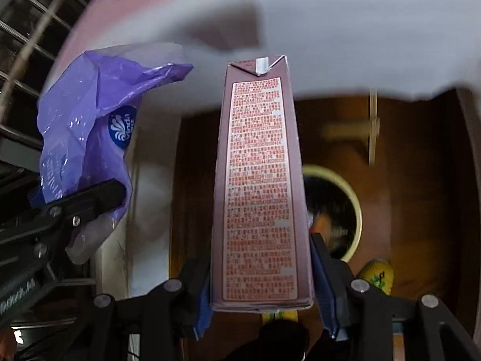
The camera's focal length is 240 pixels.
The box: how wide? Round it.
~4 cm
What's the distance from my viewpoint to the box? Round it.
~8 cm
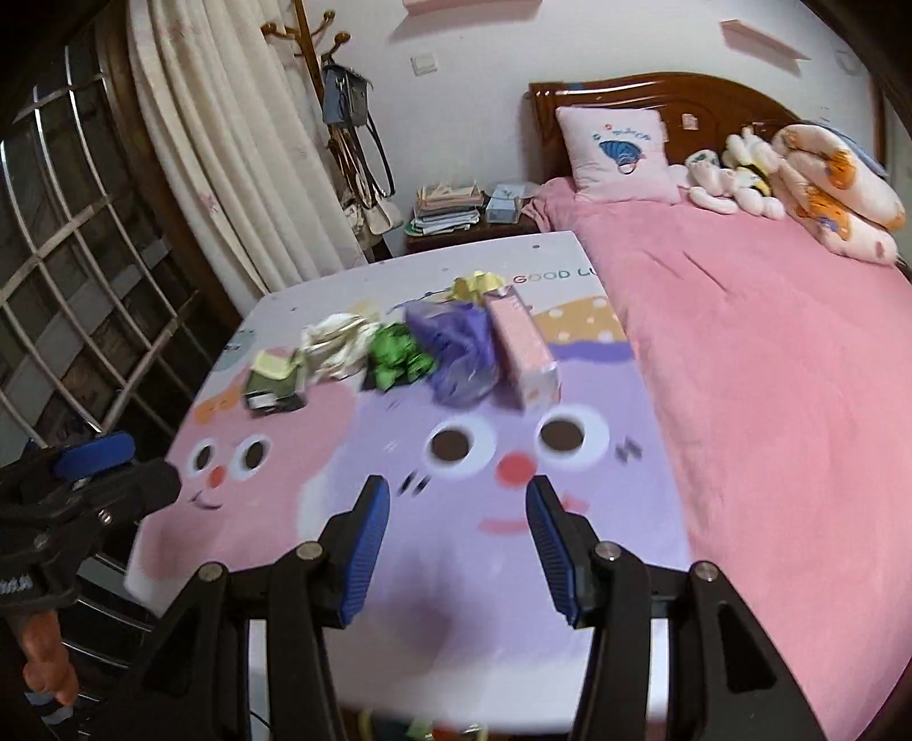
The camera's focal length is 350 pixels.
The pink box @ [530, 363]: how wide? Round it.
~4 cm
What's the distance from my viewpoint to the pink box @ [530, 363]? Round it.
~29 cm
